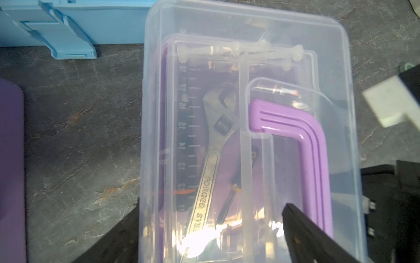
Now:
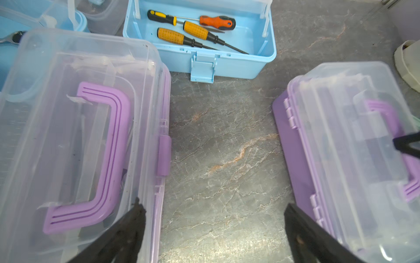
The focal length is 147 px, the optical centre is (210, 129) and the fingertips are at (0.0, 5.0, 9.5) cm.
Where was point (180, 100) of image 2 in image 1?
[44, 94]
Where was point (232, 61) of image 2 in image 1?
[93, 12]
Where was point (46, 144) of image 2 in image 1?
out of view
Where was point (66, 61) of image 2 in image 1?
out of view
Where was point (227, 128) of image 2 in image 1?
[127, 128]
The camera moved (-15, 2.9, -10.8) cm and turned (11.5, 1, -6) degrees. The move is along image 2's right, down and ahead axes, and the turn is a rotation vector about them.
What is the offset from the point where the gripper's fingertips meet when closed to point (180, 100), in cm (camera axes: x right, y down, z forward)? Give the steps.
In image 1: (44, 94)
Lens distortion: small
With the camera's turn undone = (44, 94) rotated by (-11.5, -1, 6) degrees = (48, 107)
Parallax in x = 48 - 180 = -132 px
Pixels from centre = 48 - 210 = -162 px
Depth = (focal length × move right - pixels from centre × move ahead) / parallax = (147 × (-15) - (-162) × (-10.8)) / (-132) = (-2205 - 1749.6) / (-132) = -3954.6 / (-132) = 30.0 cm
Right of the camera ≈ -6.2 cm
Down from the camera ≈ -5.5 cm
Offset = (right, down, depth) - fingertips = (-6.2, -5.5, 30.0) - (0.0, 5.0, 9.5) = (-6.2, -10.5, 20.5) cm
Would closing now pinch that exact spot? no
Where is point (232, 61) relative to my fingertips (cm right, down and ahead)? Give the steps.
In image 1: (93, 12)
Lens distortion: small
With the camera's turn undone = (93, 12) rotated by (-11.5, -1, 6) degrees = (114, 43)
Parallax in x = 114 - 232 = -118 px
Pixels from centre = 114 - 210 = -96 px
Depth = (focal length × move right - pixels from centre × move ahead) / parallax = (147 × (-15) - (-96) × (-10.8)) / (-118) = (-2205 - 1036.8) / (-118) = -3241.8 / (-118) = 27.5 cm
Right of the camera ≈ 4.1 cm
Down from the camera ≈ -12.0 cm
Offset = (right, down, depth) - fingertips = (4.1, -12.0, 27.5) - (0.0, 5.0, 9.5) = (4.1, -17.0, 18.0) cm
Would closing now pinch that exact spot? no
